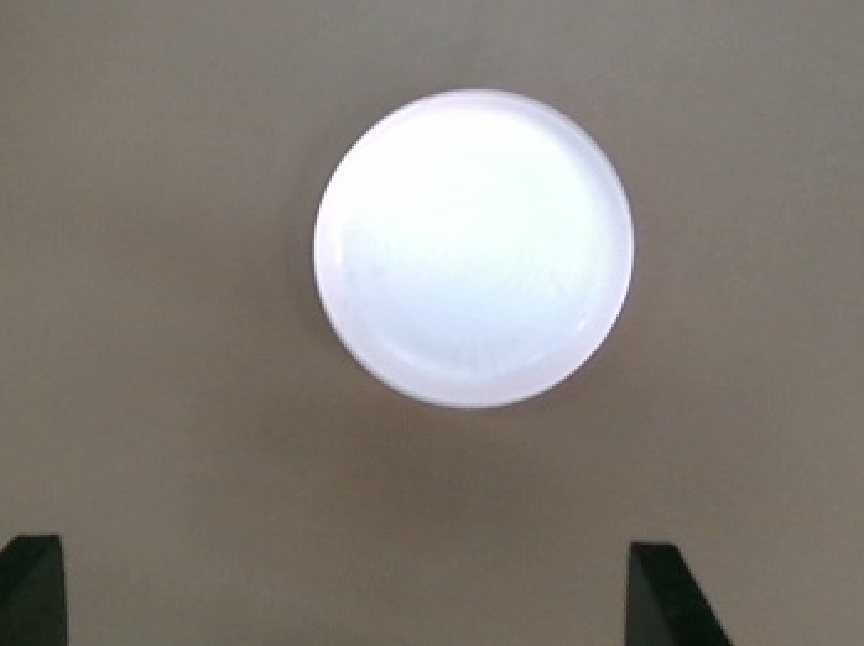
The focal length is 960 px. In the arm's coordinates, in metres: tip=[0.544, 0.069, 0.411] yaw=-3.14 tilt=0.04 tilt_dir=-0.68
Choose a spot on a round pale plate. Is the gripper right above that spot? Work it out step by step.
Round pale plate: pixel (476, 251)
Where the gripper would land: (417, 253)
Error right in the image ≈ 0.035 m
Error up in the image ≈ 0.001 m
Image right, in the arm's axes = (cos(yaw), sin(yaw)) = (cos(-3.14), sin(-3.14)) = (-1.000, -0.002)
Image up, in the arm's axes = (-sin(yaw), cos(yaw)) = (0.002, -1.000)
Move = error right × image right + error up × image up = 0.035 × (-1.000, -0.002) + 0.001 × (0.002, -1.000) = (-0.035, -0.001) m
Target = tip + move = (0.544, 0.069) + (-0.035, -0.001) = (0.509, 0.068) m
Length of the move = √((-0.035)² + (-0.001)²) = 0.035 m
Lined up (within 0.02 m)? 0.035 ≥ 0.02, so no
